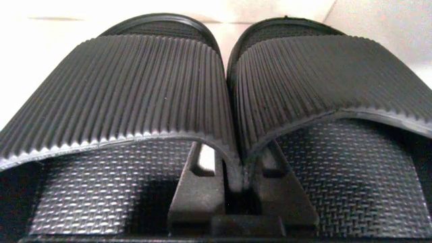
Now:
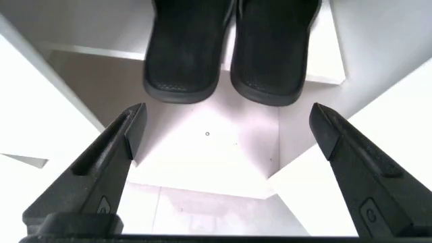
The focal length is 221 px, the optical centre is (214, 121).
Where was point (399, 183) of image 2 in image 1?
on the gripper
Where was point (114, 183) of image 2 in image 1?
on the gripper
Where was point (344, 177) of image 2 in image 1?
on the gripper
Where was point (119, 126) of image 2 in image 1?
on the gripper
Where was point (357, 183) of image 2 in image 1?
on the gripper
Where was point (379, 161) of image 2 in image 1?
on the gripper
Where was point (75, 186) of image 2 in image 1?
on the gripper
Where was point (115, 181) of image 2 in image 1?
on the gripper
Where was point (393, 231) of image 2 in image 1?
on the gripper
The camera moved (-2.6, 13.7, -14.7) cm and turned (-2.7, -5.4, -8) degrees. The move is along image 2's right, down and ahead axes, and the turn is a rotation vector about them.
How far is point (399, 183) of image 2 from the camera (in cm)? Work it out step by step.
In image 1: it moves with the camera, so can't triangulate
Estimated depth ≈ 7.4 cm
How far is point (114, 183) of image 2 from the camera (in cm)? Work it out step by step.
In image 1: it moves with the camera, so can't triangulate
Estimated depth ≈ 8.8 cm
